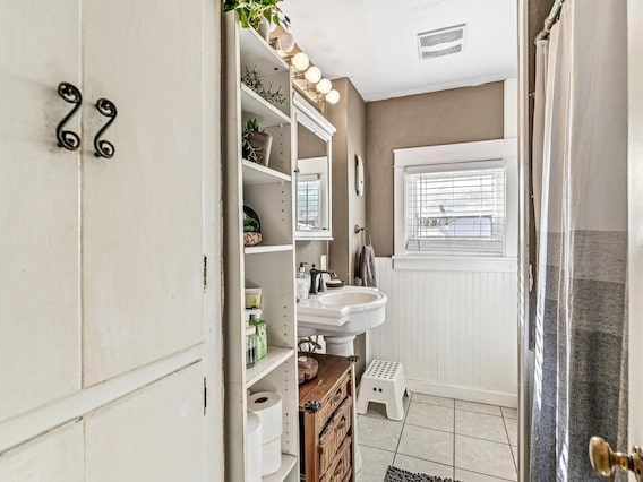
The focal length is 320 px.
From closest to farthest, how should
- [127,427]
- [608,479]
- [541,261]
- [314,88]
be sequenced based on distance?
[127,427]
[608,479]
[541,261]
[314,88]

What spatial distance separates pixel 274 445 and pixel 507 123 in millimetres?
2474

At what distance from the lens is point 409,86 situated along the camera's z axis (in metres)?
2.43

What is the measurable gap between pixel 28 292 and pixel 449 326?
248 cm

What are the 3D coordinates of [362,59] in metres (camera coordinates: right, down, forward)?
(0.27, -1.16, 2.06)

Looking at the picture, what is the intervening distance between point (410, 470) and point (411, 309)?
109cm

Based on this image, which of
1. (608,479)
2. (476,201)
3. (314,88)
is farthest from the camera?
(476,201)

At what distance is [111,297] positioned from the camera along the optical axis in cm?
54

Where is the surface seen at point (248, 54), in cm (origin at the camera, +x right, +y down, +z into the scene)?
(-23, -59, 104)

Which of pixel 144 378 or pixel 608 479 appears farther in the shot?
pixel 608 479

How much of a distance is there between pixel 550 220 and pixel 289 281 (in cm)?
87

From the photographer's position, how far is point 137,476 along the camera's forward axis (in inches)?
23.0

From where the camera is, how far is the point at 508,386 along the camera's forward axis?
2287mm

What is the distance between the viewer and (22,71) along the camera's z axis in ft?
1.40

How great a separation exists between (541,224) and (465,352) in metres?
1.67

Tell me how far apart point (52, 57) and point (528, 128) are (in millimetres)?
1366

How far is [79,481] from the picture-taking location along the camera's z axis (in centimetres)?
49

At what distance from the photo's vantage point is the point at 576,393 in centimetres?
78

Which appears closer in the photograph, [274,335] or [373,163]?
[274,335]

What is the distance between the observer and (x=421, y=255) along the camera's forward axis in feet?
8.39

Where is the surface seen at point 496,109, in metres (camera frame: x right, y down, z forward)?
(1.29, -0.97, 2.33)

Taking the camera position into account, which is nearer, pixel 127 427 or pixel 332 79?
pixel 127 427

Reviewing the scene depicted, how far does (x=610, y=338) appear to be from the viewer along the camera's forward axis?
76cm
